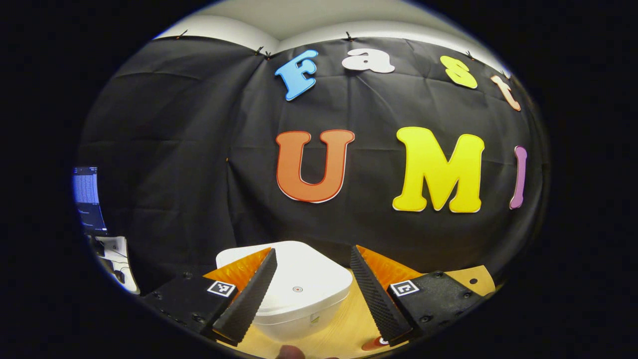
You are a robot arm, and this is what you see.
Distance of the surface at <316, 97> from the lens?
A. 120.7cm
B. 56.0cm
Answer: B
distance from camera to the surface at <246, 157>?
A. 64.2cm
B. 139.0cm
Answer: A
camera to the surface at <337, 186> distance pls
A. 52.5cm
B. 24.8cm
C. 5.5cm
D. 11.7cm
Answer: A
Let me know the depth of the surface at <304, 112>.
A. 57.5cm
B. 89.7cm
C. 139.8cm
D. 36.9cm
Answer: A
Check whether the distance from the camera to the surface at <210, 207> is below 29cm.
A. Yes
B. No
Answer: B
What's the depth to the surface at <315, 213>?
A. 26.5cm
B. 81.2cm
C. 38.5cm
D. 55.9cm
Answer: D
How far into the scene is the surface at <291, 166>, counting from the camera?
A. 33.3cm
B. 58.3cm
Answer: B
